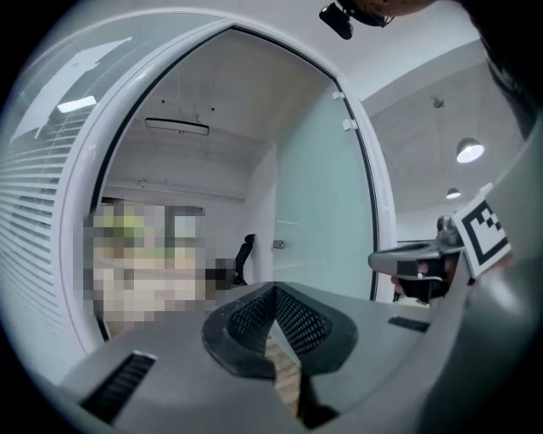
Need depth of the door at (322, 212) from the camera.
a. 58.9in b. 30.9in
b. 30.9in
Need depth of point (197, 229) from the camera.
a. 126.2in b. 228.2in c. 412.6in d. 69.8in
a. 126.2in
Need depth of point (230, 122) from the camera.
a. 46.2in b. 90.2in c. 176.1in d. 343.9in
b. 90.2in
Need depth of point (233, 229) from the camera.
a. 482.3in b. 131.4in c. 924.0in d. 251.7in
b. 131.4in
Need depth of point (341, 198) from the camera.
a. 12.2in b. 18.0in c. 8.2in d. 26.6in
d. 26.6in
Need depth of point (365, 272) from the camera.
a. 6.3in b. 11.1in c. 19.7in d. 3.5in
c. 19.7in
